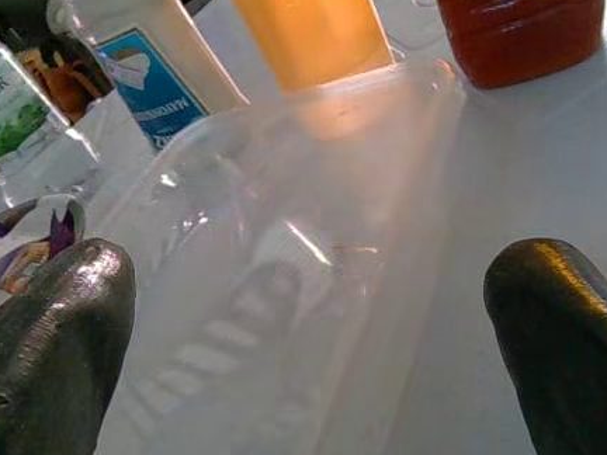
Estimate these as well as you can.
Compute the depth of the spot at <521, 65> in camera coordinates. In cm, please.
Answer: 21.7 centimetres
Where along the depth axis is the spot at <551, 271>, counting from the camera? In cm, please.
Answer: 8.3 centimetres
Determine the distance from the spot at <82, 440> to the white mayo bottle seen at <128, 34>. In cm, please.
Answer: 22.9 centimetres
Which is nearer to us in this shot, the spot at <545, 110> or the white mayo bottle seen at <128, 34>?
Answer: the spot at <545, 110>
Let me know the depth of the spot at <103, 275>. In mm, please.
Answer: 85 millimetres
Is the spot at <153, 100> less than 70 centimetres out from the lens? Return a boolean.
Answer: true
